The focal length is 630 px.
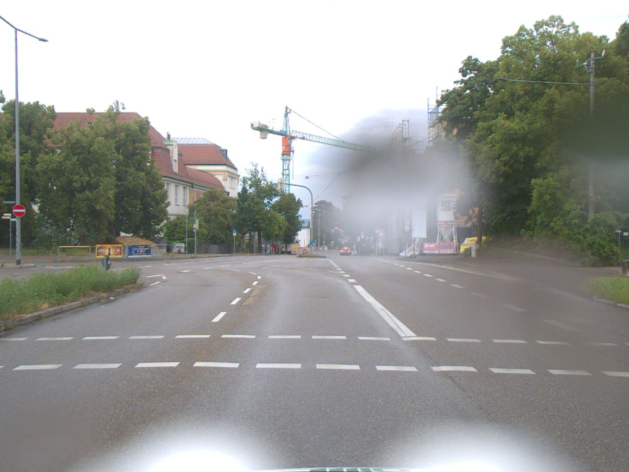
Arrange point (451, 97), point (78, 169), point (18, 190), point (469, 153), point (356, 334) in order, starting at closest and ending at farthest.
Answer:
1. point (356, 334)
2. point (469, 153)
3. point (451, 97)
4. point (78, 169)
5. point (18, 190)

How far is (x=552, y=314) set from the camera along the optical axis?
1353 centimetres

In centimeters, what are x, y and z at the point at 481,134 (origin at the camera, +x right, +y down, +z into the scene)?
(1093, -633, 4118)

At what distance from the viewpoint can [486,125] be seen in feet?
135

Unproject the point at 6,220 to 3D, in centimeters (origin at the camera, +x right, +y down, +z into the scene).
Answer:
(-2532, -121, 5274)

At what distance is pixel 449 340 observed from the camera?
9529 millimetres

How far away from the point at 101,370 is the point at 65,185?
4529 centimetres

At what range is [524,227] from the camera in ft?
126

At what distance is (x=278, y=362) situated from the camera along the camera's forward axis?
773cm

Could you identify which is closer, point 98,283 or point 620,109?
point 98,283

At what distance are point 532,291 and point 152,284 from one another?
39.3 ft

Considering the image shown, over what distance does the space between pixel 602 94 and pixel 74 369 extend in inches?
1446

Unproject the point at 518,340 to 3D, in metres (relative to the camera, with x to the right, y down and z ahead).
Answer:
(3.14, 1.53, 9.71)

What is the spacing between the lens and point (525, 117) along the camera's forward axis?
126ft

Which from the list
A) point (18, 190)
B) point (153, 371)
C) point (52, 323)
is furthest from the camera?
point (18, 190)

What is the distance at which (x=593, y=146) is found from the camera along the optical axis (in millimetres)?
33963

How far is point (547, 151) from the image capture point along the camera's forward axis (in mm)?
37154

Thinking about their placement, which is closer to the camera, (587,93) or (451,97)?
(587,93)

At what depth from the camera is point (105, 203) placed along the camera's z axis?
171 feet

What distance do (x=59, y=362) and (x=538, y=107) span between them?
113ft

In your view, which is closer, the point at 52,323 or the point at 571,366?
the point at 571,366

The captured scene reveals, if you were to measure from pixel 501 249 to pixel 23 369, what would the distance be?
40.8 meters

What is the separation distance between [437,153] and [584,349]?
1773 inches
